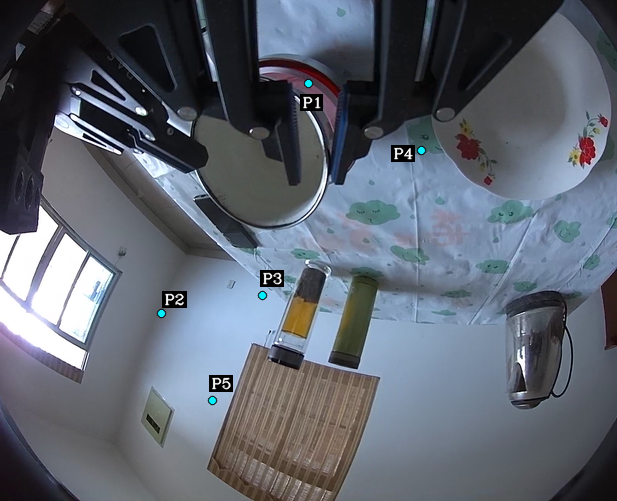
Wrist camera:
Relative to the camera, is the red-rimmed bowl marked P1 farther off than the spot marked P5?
no
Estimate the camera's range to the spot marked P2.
2.58 metres
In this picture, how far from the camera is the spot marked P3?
2.24 metres
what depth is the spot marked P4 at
0.21 metres
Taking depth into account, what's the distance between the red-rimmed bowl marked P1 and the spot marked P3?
2.28 metres
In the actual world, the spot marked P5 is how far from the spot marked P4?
2.46 metres
